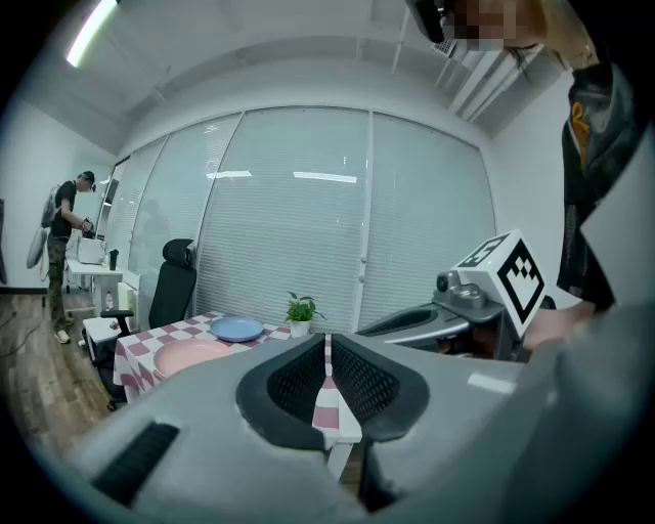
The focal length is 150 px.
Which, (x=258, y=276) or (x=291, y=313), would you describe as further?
(x=258, y=276)

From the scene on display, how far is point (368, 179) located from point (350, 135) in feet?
1.327

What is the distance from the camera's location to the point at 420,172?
0.911 meters

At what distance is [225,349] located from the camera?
0.435 meters

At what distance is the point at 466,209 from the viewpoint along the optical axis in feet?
2.915

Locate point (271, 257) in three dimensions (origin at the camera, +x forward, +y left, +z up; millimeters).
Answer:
(889, 334, 13)

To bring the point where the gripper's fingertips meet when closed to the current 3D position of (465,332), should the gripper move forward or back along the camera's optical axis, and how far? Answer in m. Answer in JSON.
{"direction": "back", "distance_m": 0.022}

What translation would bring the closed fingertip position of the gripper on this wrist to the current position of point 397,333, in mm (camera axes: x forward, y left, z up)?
(4, -49, -7)

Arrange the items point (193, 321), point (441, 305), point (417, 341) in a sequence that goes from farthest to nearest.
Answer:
point (193, 321) → point (441, 305) → point (417, 341)

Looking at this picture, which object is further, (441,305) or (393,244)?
(393,244)

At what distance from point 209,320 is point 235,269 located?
1.127ft

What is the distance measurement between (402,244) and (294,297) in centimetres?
69.6

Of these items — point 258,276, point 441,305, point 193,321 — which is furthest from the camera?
point 258,276

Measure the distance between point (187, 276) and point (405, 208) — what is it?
54.47 inches

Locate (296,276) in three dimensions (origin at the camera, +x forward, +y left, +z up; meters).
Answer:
(0.879, 0.183, -0.100)

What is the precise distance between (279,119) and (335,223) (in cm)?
101.8

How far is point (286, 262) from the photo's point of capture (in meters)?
0.885

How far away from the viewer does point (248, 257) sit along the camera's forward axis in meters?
0.890

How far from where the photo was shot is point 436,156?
92.3 centimetres

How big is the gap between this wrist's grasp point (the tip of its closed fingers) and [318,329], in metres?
0.826

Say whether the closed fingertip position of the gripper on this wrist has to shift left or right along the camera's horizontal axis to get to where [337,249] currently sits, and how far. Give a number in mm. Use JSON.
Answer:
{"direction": "right", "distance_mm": 46}

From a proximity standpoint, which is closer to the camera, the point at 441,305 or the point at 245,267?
the point at 441,305

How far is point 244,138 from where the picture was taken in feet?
3.122

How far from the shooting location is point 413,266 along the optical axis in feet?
2.829

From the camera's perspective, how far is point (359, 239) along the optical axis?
887mm

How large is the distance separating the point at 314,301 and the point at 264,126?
1.382 metres

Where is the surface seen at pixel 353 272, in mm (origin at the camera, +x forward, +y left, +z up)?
(875, -148, -75)
